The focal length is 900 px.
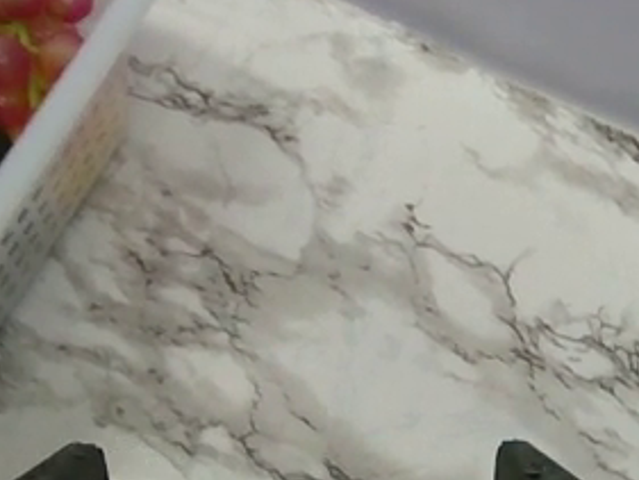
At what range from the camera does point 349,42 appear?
0.44 metres

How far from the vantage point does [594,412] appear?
1.167 ft

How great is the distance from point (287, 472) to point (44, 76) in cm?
18.0

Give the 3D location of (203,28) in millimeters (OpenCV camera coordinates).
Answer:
(-57, -102, 453)

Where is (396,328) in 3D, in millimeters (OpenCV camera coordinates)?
(33, 38, 378)

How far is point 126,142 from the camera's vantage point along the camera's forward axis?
42.9 cm

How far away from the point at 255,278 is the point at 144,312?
51 mm

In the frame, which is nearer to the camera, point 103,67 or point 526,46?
point 103,67

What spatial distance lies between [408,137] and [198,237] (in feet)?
0.35

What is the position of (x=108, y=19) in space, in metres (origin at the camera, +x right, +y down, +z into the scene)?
(-0.074, -0.076, 0.325)

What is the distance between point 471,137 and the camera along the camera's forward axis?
16.34 inches

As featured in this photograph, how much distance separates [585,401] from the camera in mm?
358

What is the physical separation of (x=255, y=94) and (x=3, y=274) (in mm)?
150

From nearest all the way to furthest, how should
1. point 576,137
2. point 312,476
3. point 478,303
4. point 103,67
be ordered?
point 103,67 < point 312,476 < point 478,303 < point 576,137

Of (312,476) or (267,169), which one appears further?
(267,169)

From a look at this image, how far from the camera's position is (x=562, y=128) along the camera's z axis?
1.356 feet

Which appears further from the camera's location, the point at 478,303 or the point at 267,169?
the point at 267,169

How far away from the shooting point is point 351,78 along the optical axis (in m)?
0.43

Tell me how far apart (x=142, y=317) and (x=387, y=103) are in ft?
0.49

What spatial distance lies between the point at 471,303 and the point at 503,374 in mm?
34

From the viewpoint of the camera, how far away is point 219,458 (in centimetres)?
36.0

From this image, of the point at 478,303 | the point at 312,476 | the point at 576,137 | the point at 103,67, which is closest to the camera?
the point at 103,67

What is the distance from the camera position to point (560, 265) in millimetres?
385
